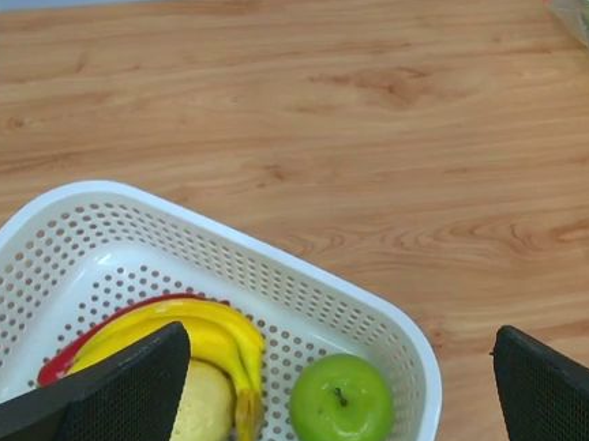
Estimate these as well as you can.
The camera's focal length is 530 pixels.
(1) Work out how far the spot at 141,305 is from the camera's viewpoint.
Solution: 0.450 meters
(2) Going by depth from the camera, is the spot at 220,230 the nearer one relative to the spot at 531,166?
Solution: yep
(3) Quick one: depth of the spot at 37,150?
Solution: 0.558 meters
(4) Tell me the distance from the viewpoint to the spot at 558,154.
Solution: 0.534 meters
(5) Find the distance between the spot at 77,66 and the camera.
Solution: 0.602 meters
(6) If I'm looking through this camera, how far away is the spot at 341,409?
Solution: 0.371 meters
